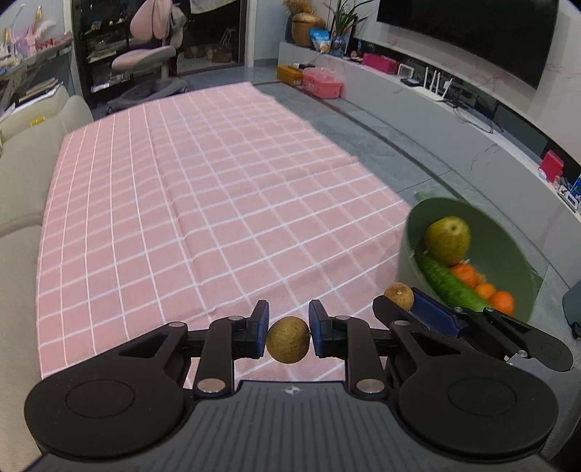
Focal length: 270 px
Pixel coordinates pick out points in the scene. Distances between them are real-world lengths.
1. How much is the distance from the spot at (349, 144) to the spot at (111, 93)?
approximately 2.09 m
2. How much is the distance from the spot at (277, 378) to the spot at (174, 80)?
approximately 2.24 m
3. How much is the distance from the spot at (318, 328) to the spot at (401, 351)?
approximately 0.04 m
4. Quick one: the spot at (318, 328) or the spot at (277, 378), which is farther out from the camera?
the spot at (277, 378)
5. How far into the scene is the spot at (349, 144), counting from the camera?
approximately 1.38 m
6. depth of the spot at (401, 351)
approximately 0.08 m
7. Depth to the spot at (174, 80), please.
approximately 1.71 m
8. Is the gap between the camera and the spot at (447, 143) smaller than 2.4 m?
yes
